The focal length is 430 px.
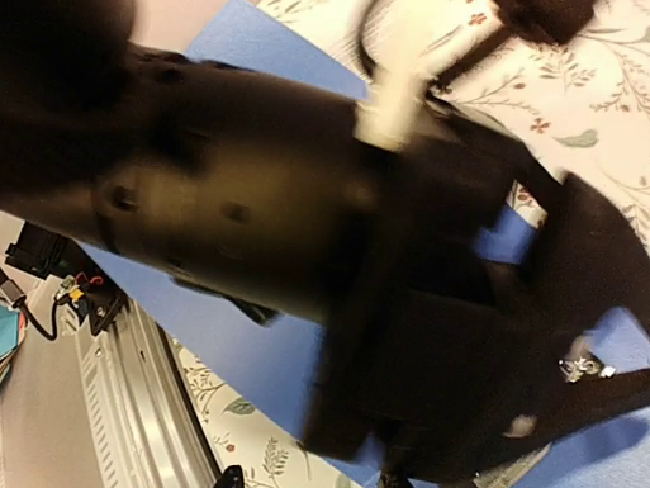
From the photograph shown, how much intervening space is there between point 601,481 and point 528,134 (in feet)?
0.650

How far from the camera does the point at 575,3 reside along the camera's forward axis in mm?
74

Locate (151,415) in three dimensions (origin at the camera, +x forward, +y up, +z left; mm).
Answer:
(340, -151, 153)

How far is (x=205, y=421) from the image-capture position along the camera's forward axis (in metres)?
0.301

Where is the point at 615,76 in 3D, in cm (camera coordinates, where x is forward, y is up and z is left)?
(22.0, 10.8, -18.6)

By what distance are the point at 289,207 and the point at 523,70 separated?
0.857 feet

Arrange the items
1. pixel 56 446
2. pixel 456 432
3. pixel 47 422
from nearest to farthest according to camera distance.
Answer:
pixel 456 432
pixel 56 446
pixel 47 422

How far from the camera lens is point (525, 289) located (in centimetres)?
7.2

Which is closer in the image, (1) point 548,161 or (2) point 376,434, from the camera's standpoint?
(2) point 376,434

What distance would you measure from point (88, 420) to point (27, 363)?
0.297m

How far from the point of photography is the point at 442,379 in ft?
0.230

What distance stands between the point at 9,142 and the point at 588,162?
25.8 centimetres

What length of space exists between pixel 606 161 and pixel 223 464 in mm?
315

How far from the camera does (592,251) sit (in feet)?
0.206

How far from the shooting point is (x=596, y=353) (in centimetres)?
17.4

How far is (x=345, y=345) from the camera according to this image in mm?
68

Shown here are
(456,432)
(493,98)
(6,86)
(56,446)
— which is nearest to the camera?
(6,86)

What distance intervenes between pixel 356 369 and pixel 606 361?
0.545 feet

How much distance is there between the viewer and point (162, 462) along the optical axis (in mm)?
308

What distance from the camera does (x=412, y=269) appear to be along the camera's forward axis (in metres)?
0.062

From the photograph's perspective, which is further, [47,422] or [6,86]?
[47,422]

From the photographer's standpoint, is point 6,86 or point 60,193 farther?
point 60,193

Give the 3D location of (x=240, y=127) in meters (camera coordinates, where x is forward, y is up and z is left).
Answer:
(0.080, 0.022, 0.016)
